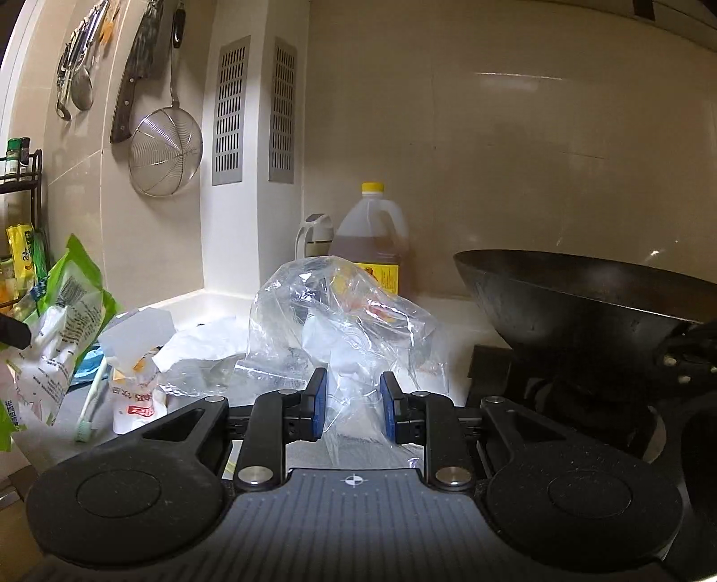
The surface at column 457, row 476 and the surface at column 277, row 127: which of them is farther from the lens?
the surface at column 277, row 127
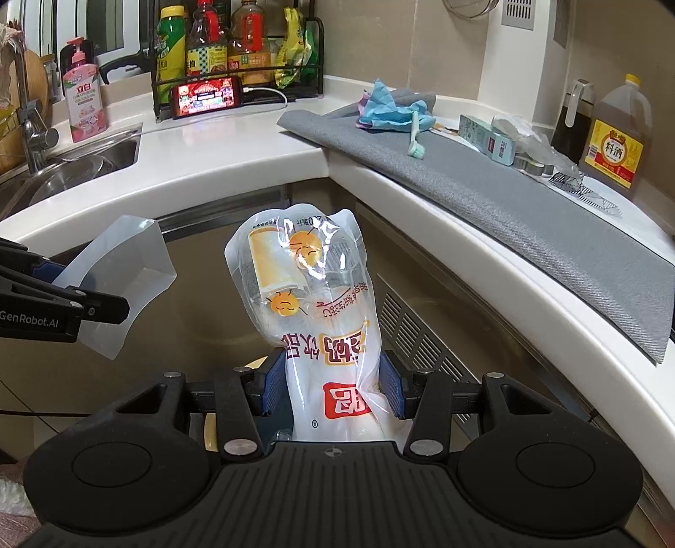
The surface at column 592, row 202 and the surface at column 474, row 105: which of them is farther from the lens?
the surface at column 474, row 105
